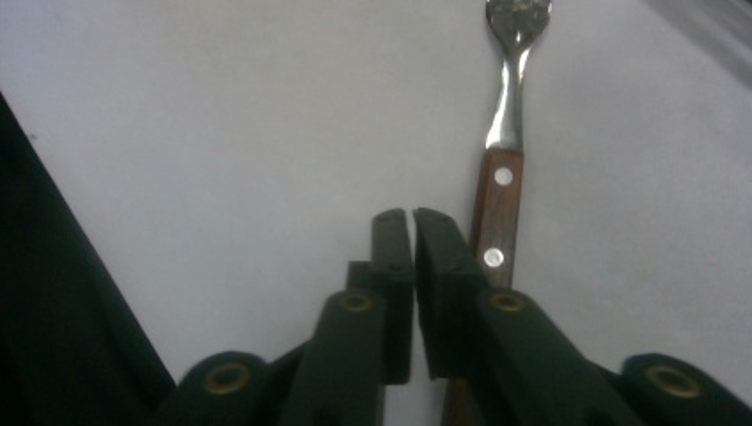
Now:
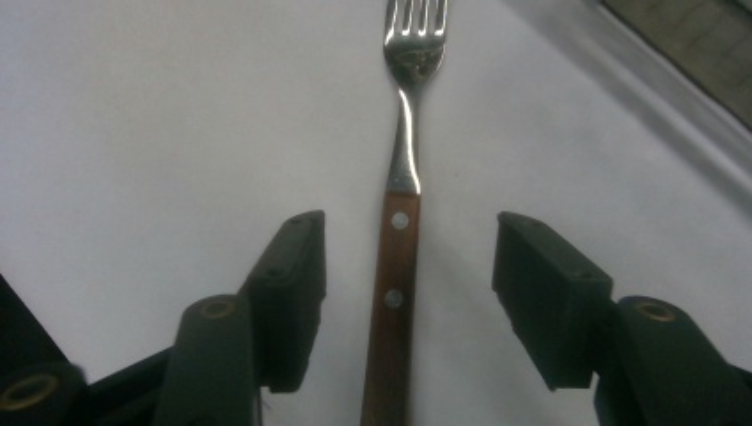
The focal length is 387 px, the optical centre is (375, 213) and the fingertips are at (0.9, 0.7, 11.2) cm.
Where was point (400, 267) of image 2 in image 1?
[502, 224]
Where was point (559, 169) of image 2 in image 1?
[670, 142]
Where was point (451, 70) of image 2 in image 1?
[554, 38]
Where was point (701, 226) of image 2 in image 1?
out of view
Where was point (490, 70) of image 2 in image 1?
[597, 39]
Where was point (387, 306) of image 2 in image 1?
[486, 265]
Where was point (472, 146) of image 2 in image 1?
[577, 112]
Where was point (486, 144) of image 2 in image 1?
[592, 112]
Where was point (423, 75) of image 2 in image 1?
[526, 39]
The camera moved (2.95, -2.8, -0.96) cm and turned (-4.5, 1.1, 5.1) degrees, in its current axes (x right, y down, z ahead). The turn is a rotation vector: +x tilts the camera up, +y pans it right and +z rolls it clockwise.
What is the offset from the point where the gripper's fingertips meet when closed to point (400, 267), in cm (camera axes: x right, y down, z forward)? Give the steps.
Match in image 1: (502, 224)
Lens distortion: small
With the camera's turn undone = (502, 224) rotated by (4.5, -1.1, -5.1) degrees = (493, 183)
Parallax in x = 493 − 400 = 93 px
Pixels from centre = 493 − 375 = 118 px
Depth = (focal length × move right − pixels from centre × move ahead) ÷ parallax = (387 × 2.95 − 118 × (-0.96)) ÷ 93 = (1141.65 − (-113.28)) ÷ 93 = 1254.93 ÷ 93 = 13.5 cm
Right of the camera = (x − centre x) × depth ÷ focal length = (400 − 375) × 13.5 ÷ 387 = 0.9 cm
Down from the camera = (y − centre y) × depth ÷ focal length = (267 − 213) × 13.5 ÷ 387 = 1.9 cm
From the fingertips = (right, down, depth) − fingertips = (0.9, 1.9, 13.5) − (0.9, 0.7, 11.2) = (0.0, 1.2, 2.3) cm
Between the fingers? no
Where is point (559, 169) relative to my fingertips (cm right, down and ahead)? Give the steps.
Match in image 1: (670, 142)
Lens distortion: small
With the camera's turn undone = (670, 142) rotated by (4.5, -1.1, -5.1) degrees = (655, 85)
Parallax in x = 655 − 559 = 96 px
Pixels from centre = 655 − 375 = 280 px
Depth = (focal length × move right − pixels from centre × move ahead) ÷ parallax = (387 × 2.95 − 280 × (-0.96)) ÷ 96 = (1141.65 − (-268.8)) ÷ 96 = 1410.45 ÷ 96 = 14.7 cm
Right of the camera = (x − centre x) × depth ÷ focal length = (559 − 375) × 14.7 ÷ 387 = 7.0 cm
Down from the camera = (y − centre y) × depth ÷ focal length = (169 − 213) × 14.7 ÷ 387 = -1.7 cm
From the fingertips = (right, down, depth) − fingertips = (7.0, -1.7, 14.7) − (0.9, 0.7, 11.2) = (6.1, -2.4, 3.5) cm
Between the fingers? no
